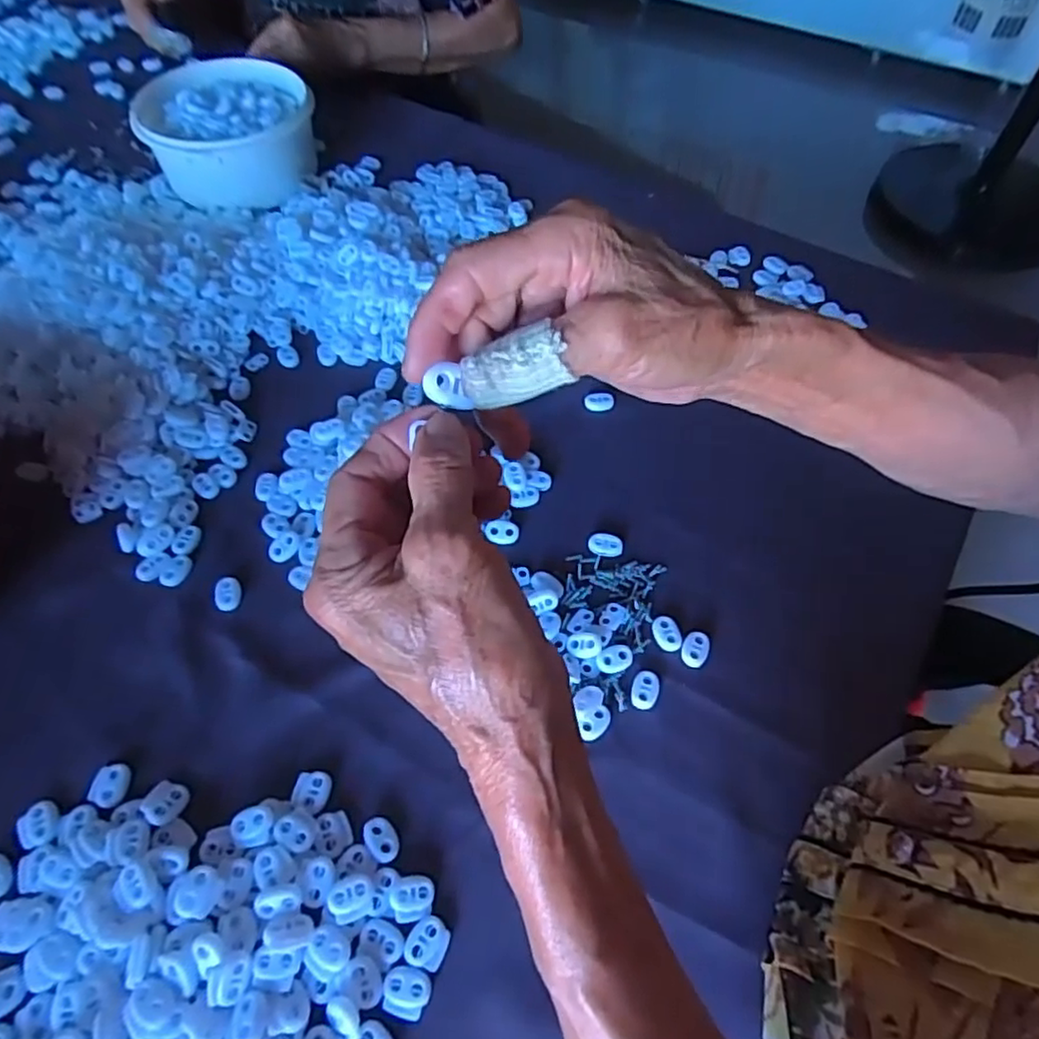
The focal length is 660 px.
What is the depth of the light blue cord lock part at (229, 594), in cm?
42.5
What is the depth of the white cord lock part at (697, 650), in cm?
40.6
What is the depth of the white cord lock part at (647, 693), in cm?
39.1
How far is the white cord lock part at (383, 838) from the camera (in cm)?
34.3
